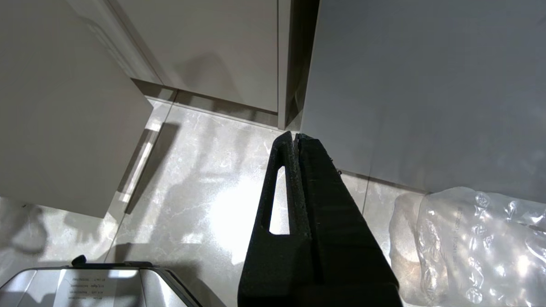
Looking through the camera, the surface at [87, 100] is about 58.4cm away.
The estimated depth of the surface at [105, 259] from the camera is 77.8cm.
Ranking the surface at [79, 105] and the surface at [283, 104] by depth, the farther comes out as the surface at [283, 104].
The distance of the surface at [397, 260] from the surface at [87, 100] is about 84.7cm.
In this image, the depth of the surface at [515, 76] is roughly 31.7cm.
